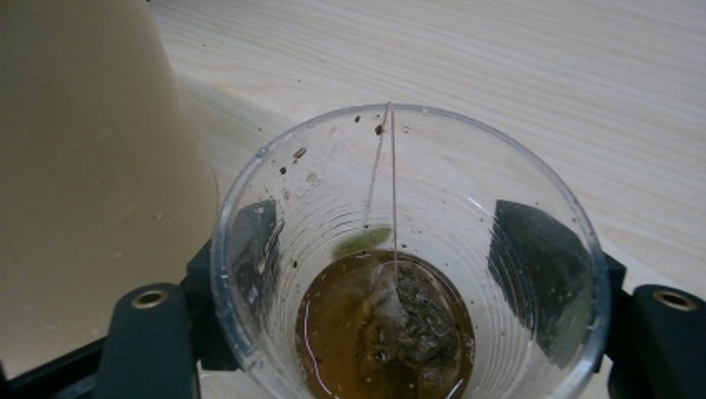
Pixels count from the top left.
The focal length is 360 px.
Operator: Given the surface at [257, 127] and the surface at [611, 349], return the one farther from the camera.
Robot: I think the surface at [257, 127].
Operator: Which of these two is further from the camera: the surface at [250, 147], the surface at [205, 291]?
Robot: I think the surface at [250, 147].
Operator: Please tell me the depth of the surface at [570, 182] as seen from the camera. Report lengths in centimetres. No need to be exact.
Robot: Approximately 20 cm.
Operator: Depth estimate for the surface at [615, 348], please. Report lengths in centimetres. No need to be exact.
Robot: 7 cm or so.
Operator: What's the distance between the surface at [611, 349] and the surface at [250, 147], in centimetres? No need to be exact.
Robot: Straight line: 19 cm.
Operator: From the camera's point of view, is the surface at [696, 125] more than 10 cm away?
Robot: Yes.
